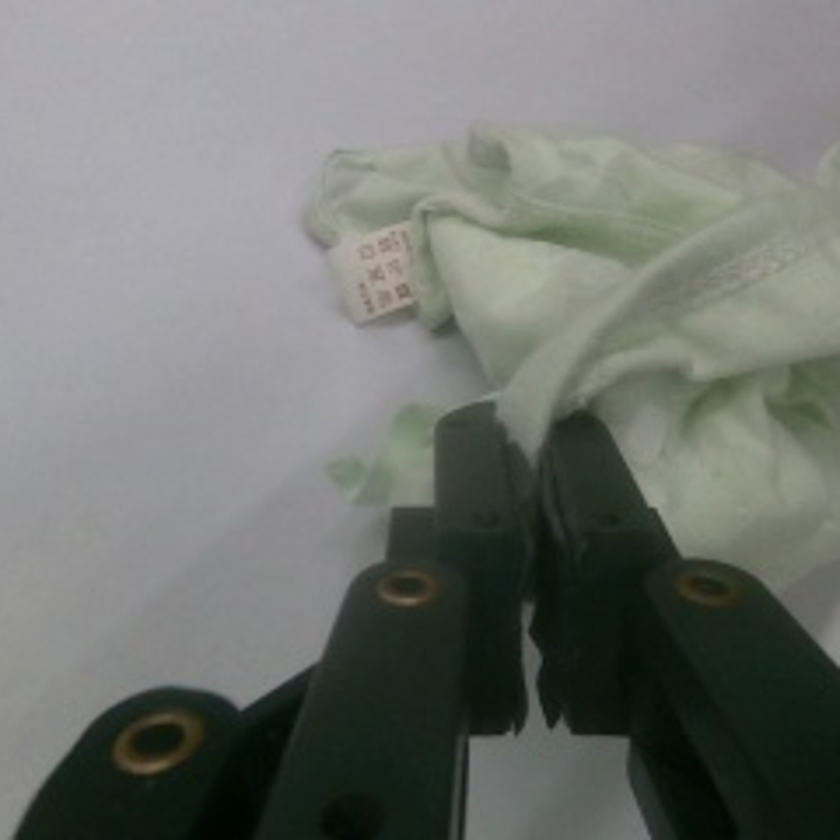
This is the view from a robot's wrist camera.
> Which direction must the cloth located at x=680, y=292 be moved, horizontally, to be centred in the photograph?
Left
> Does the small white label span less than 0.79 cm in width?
No
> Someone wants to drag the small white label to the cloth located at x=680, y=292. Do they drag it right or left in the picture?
Right
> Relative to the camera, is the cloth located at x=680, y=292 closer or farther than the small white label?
Closer
